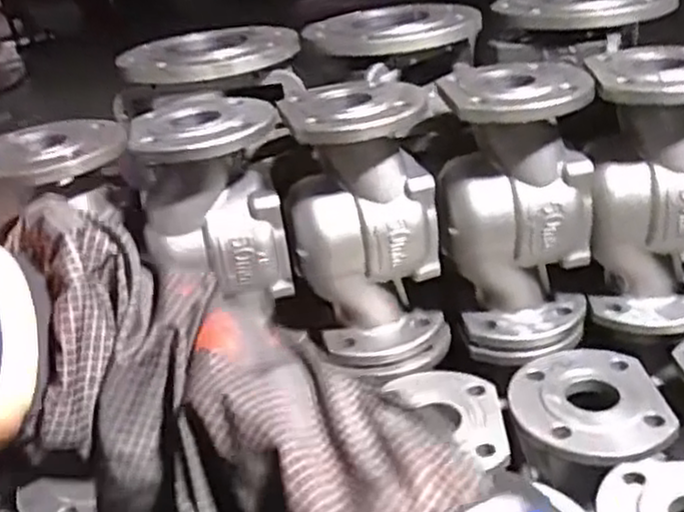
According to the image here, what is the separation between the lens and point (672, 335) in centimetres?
78.4

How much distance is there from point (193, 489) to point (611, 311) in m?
0.64

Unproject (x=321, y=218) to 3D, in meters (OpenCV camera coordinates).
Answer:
(-0.020, -0.039, 0.763)

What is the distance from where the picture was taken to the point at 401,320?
852 millimetres

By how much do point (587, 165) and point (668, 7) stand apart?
0.22m

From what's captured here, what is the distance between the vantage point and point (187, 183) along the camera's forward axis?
0.77 metres

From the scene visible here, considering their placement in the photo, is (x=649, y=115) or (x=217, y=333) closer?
(x=217, y=333)

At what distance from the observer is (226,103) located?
31.13 inches

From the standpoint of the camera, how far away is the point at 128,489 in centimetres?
27.9

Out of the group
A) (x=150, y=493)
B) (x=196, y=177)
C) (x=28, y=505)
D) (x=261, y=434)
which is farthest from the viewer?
(x=196, y=177)

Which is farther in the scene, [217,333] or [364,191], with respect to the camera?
[364,191]

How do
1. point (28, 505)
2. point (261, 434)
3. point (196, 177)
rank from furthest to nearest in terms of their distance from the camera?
point (196, 177)
point (28, 505)
point (261, 434)

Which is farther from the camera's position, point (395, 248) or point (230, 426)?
point (395, 248)

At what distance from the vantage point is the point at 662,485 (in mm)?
619

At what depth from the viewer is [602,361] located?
764mm

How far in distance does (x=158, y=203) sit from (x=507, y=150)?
359 millimetres

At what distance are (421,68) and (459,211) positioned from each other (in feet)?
0.66

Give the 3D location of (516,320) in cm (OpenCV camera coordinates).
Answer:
(19.2, 7.1, 81.4)

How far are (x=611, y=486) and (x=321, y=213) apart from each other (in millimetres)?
373

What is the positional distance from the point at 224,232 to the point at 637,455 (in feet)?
1.46

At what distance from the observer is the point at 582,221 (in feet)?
2.42

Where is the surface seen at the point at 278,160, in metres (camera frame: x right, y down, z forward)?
(-0.073, -0.111, 0.862)

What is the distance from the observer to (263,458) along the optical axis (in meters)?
0.24
